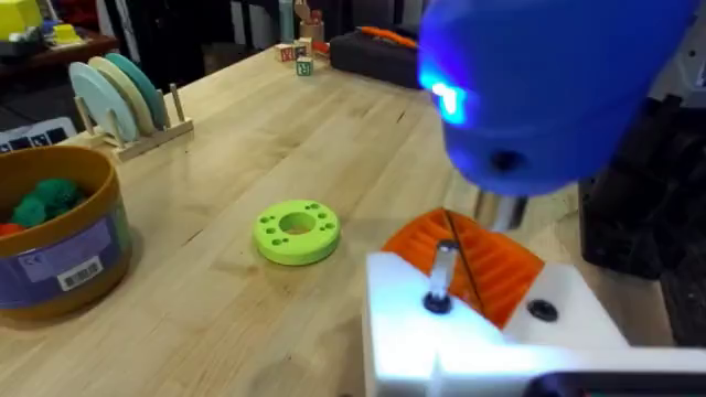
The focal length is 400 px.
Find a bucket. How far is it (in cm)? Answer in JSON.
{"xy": [64, 258], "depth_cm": 30.6}
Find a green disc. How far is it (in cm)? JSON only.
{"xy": [298, 225], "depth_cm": 43.3}
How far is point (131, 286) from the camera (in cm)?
36.9
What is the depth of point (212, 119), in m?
0.662
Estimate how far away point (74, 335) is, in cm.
32.6
